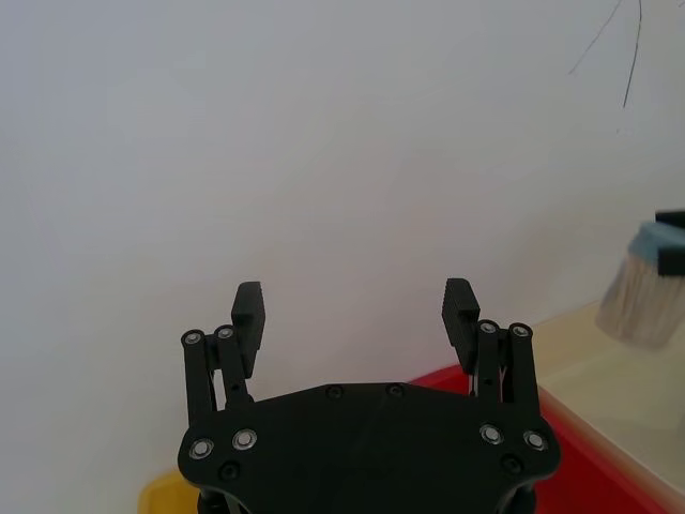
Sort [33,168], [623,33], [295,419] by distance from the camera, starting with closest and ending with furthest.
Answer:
[295,419], [33,168], [623,33]

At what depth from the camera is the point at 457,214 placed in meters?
0.410

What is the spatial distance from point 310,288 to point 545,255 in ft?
0.935

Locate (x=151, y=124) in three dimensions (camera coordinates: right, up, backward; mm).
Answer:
(-128, 90, -281)

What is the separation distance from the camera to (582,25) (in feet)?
1.205

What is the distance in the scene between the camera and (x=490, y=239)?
1.437 ft

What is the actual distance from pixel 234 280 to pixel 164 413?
0.404ft

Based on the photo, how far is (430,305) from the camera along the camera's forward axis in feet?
1.405

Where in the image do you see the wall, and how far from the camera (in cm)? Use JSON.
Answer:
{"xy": [321, 129], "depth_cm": 32.7}

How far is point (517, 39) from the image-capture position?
0.352 metres

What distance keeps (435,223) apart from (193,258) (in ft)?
0.724

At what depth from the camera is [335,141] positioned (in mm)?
335

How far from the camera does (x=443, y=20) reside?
1.063 ft

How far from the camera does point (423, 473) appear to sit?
9.4 centimetres

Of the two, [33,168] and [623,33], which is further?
[623,33]

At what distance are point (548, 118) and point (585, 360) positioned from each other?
319 mm

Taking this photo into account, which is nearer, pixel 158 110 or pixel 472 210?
pixel 158 110

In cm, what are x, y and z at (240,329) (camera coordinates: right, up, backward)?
(-3.7, -2.6, -15.6)
